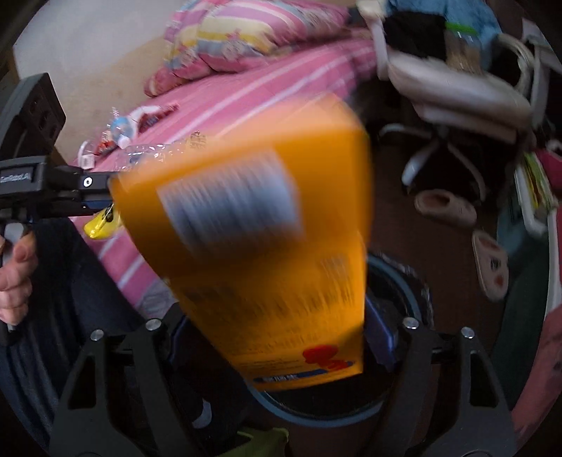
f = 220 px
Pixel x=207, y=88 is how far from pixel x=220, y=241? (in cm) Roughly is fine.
about 70 centimetres
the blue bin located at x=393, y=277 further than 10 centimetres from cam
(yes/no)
yes
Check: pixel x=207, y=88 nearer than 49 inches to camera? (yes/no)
yes
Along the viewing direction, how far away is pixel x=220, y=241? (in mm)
about 58 millimetres
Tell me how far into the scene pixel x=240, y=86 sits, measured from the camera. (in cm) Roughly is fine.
about 44 centimetres
